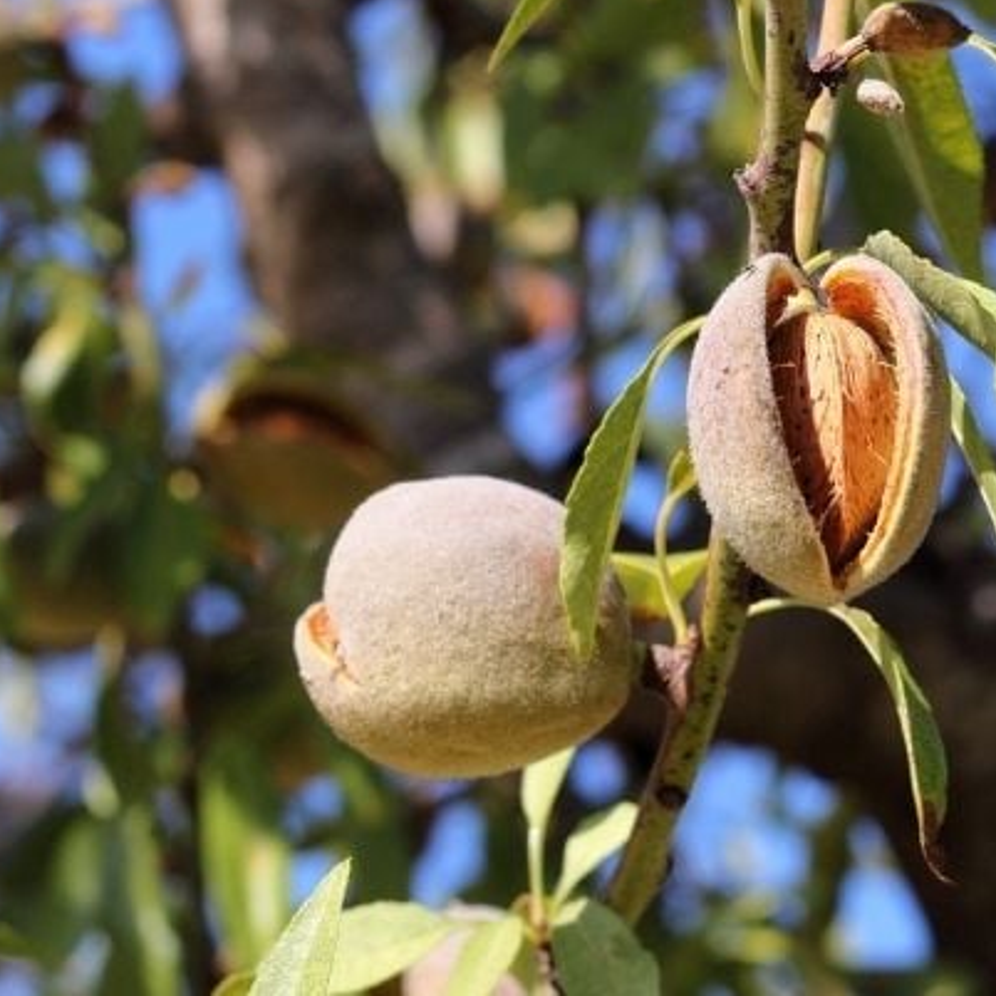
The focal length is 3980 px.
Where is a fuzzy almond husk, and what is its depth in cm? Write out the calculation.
Position in the image: (818, 424)
Edge pixels: (794, 263), (828, 603)
Size in pixels = √((828 − 794)² + (603 − 263)²) = 342 px
True size ≈ 4.0 cm
Depth = focal length × true size ÷ size in pixels = 3980 × 4.0 ÷ 342 = 46.5 cm
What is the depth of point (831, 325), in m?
0.475
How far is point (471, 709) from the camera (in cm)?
50.6
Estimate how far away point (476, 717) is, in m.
0.507
